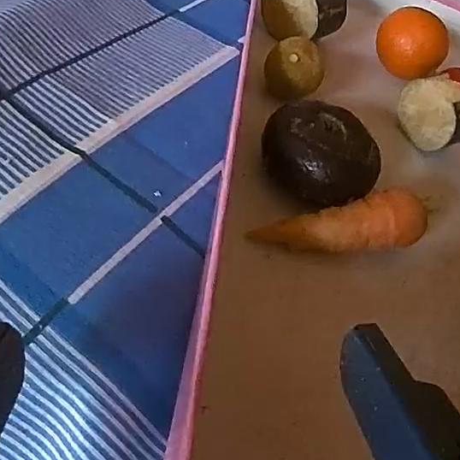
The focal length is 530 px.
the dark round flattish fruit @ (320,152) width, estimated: 45 mm
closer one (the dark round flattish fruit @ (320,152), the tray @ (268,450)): the tray
